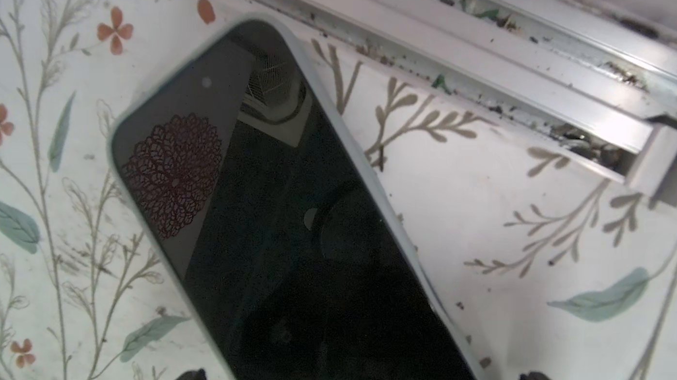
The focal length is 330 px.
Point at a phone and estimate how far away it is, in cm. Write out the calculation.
Location: (250, 182)
Endpoints: (207, 332), (399, 224)
Apparent size = sqrt((399 - 207)^2 + (332 - 224)^2) = 220 px
Actual size: about 7.3 cm
Distance from the camera = focal length * actual size / apparent size = 330 * 7.3 / 220 = 10.9 cm
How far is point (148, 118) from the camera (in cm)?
10.5
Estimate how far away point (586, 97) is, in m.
0.110
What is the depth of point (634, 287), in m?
0.097
